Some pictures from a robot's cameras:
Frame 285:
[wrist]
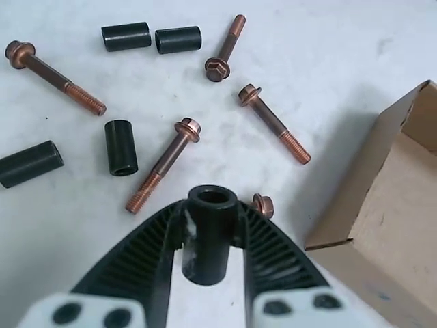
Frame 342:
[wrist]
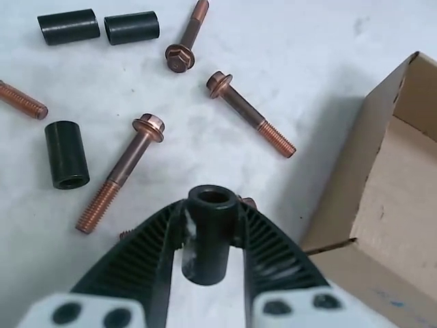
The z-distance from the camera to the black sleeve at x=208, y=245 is 11.4 centimetres.
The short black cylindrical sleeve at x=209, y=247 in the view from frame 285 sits 11.9 centimetres from the camera.
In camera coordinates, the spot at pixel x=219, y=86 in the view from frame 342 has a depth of 19.7 centimetres.
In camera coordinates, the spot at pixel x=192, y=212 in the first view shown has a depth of 11.7 centimetres.
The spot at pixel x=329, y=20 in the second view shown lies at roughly 26.8 centimetres from the camera.
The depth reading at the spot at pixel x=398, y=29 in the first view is 30.7 centimetres.
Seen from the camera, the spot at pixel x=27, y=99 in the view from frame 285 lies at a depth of 21.3 centimetres.
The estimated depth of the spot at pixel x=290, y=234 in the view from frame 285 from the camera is 21.2 centimetres.
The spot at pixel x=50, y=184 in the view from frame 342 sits 16.6 centimetres from the camera.
